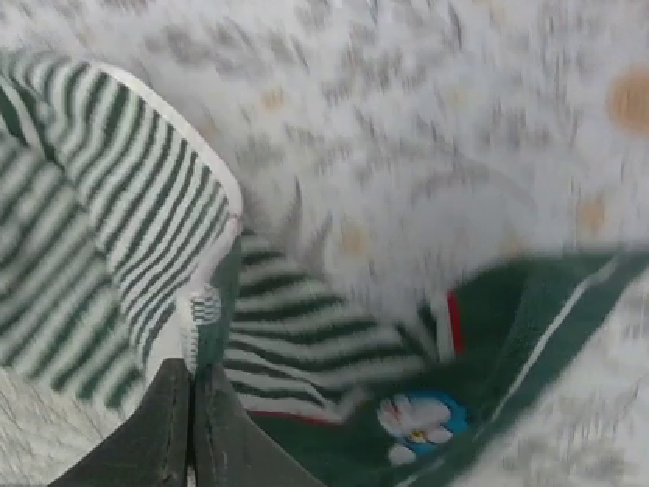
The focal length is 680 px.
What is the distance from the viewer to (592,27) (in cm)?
39.8

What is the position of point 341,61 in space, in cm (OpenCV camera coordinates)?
(0.7, -10.3, 40.2)

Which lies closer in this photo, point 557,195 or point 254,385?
point 254,385

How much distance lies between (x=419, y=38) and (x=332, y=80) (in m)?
0.05

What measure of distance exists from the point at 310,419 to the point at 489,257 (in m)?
0.12

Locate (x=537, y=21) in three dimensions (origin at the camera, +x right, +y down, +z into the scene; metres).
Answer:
(0.112, -0.119, 0.402)

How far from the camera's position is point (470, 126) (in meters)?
0.39

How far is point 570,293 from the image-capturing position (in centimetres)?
34.1

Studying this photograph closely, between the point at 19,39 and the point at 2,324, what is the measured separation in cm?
20.7

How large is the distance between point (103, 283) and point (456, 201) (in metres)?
0.19

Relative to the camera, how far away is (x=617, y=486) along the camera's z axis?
0.32 metres

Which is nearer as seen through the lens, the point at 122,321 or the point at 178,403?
the point at 178,403

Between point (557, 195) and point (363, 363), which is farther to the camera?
point (557, 195)

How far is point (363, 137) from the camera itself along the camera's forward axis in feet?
1.27

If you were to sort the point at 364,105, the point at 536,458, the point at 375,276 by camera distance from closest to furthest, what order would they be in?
1. the point at 536,458
2. the point at 375,276
3. the point at 364,105

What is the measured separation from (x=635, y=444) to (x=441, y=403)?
8.7cm

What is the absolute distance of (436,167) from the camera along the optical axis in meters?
0.38

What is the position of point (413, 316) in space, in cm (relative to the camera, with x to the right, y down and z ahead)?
(4.3, 3.8, 35.3)

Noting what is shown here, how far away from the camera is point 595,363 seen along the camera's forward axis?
0.34 meters

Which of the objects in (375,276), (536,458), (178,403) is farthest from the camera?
(375,276)

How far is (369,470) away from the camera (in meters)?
0.32

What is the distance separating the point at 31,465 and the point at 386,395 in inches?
7.58

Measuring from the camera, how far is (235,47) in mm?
411
